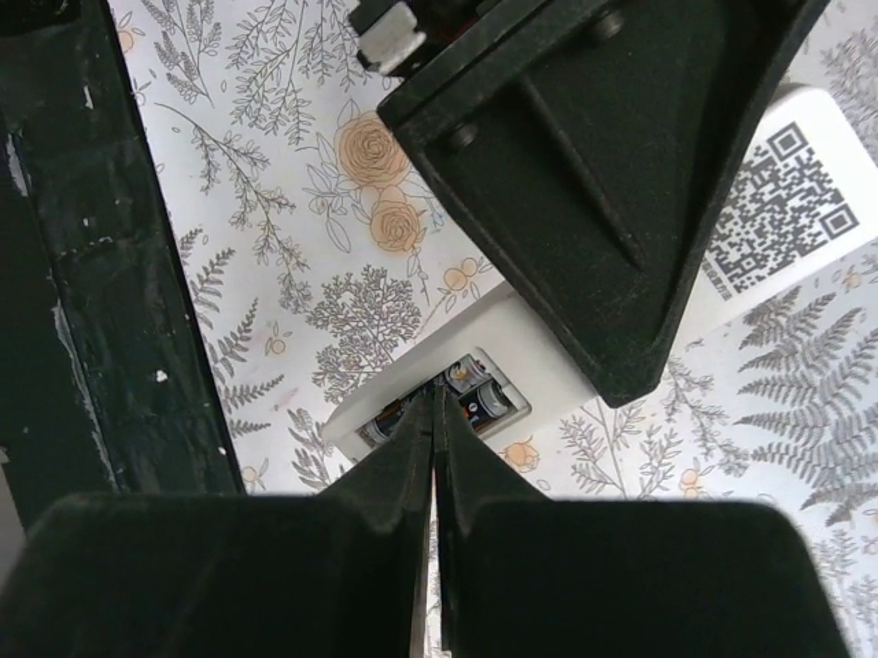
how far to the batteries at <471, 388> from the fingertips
0.5 inches
